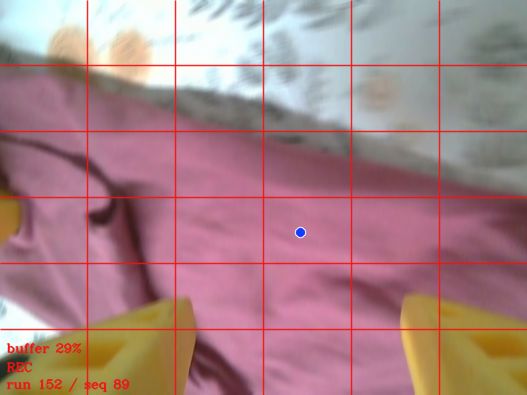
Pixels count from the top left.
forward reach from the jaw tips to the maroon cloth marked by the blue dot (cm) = 5.4
